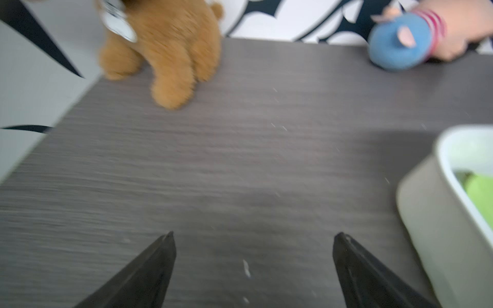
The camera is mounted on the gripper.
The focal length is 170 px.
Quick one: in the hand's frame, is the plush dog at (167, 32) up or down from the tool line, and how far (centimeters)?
Move 10.9 centimeters up.
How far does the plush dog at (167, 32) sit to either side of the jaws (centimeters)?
I'd say 9.4 centimeters to the left.
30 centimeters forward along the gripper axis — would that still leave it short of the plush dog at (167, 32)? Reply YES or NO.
NO
